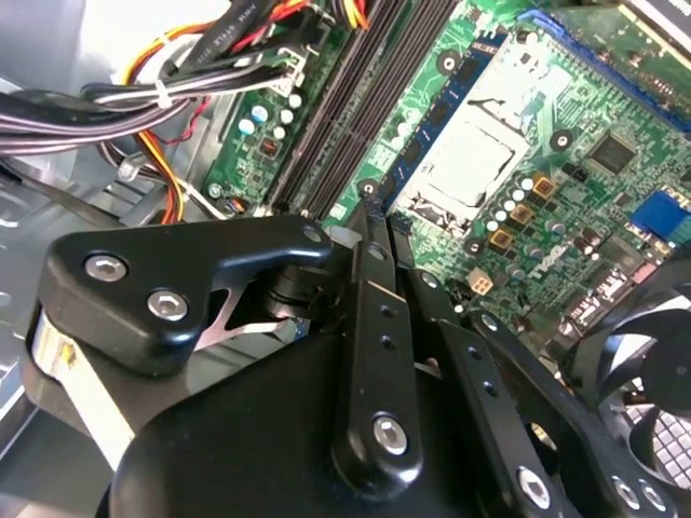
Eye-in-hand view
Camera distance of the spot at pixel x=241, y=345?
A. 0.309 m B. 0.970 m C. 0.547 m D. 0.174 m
A
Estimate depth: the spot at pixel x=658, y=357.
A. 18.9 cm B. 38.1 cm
A
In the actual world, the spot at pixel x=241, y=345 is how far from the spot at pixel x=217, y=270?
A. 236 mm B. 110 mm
A
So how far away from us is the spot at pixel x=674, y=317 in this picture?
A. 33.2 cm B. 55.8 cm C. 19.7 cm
C
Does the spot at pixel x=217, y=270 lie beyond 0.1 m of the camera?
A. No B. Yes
A
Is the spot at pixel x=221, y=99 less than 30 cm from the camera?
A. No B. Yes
B
